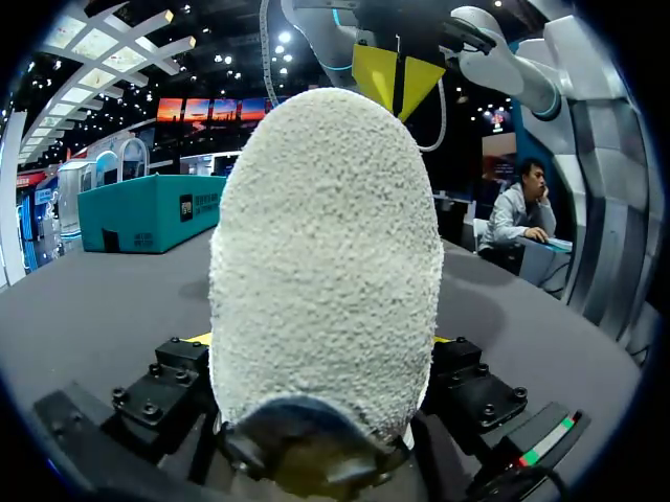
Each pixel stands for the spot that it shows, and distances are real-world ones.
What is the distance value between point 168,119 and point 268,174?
6.396 m

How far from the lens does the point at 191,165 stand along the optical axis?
14.343 ft

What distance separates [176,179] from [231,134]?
5.293 m

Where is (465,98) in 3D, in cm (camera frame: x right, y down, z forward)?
(317.8, -350.5, 346.7)

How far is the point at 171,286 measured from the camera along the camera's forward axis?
0.214 metres

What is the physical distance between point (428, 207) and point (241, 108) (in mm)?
5902

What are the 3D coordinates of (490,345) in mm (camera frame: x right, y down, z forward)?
(134, 78, 133)

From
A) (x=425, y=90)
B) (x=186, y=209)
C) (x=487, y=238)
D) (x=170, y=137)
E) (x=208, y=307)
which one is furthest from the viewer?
(x=170, y=137)

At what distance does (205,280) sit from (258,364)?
231 millimetres

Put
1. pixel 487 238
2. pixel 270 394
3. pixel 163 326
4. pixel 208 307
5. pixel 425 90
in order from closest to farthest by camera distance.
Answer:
pixel 270 394, pixel 425 90, pixel 163 326, pixel 208 307, pixel 487 238

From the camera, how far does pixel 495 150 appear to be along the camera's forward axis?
326.4 centimetres

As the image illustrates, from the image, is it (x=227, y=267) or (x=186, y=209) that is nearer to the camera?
(x=227, y=267)

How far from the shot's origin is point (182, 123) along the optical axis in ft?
12.993

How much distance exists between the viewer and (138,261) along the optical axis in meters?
0.272

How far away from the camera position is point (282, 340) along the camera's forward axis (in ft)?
0.156

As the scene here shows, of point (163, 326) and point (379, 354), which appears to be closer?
point (379, 354)

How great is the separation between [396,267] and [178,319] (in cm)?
19.0

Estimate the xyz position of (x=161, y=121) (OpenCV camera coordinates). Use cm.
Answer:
(-422.8, -328.1, 372.4)

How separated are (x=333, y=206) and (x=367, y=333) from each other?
31mm

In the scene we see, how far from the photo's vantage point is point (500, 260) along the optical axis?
1.114 metres

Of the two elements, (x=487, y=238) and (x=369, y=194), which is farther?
(x=487, y=238)

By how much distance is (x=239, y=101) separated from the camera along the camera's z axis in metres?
4.252

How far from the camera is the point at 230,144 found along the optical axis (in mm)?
4520
